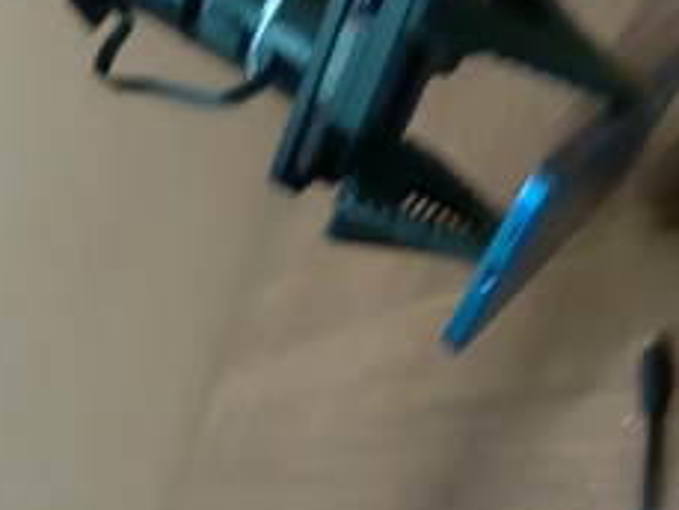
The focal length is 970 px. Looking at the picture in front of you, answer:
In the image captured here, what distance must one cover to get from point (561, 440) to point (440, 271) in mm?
195

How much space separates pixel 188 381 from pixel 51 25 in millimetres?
433

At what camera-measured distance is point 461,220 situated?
374 millimetres

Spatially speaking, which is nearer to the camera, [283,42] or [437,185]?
[283,42]

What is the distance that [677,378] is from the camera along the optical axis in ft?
1.176

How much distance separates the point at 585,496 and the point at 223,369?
0.663 meters

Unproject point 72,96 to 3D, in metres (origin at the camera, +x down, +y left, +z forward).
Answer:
(-0.178, 0.301, 1.053)

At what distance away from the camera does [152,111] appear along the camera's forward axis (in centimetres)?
108.5

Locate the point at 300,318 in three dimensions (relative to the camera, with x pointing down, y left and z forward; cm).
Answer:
(5.2, 3.4, 81.8)

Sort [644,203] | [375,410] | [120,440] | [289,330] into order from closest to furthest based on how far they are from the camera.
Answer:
[644,203] → [375,410] → [289,330] → [120,440]

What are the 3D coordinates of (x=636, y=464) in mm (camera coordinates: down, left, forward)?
(74, -105, 361)

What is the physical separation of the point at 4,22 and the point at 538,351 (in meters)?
0.819

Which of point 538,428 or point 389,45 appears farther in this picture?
point 538,428

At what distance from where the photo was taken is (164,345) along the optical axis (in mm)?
1018

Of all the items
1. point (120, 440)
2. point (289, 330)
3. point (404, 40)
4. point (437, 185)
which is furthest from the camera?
point (120, 440)

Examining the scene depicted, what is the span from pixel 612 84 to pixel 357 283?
417mm

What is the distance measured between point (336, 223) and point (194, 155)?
747 mm

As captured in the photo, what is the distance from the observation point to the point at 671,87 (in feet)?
1.209

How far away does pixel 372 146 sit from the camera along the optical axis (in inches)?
14.14

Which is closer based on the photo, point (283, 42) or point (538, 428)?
point (283, 42)

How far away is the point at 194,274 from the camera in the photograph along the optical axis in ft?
3.446

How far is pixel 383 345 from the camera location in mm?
624

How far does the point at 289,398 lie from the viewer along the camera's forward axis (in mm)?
769
